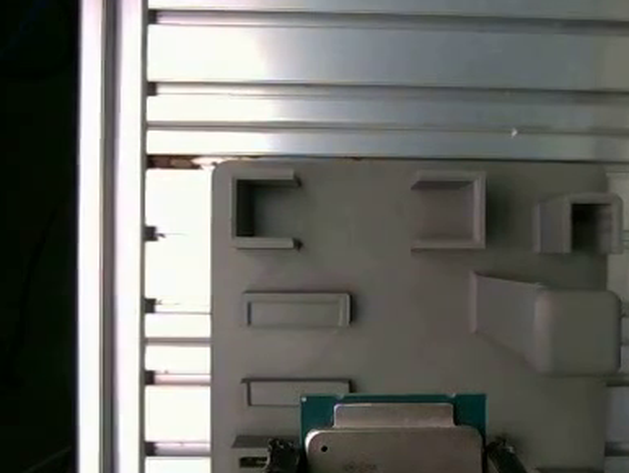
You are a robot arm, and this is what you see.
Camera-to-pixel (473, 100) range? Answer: 14.1 inches.
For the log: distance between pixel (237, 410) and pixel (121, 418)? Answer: Somewhere around 2.6 inches.
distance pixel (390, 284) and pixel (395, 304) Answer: It's about 0.4 inches.
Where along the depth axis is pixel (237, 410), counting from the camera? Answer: I'd estimate 13.7 inches.
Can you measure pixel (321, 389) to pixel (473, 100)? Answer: About 7.0 inches apart.
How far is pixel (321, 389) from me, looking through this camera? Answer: Maybe 13.4 inches.
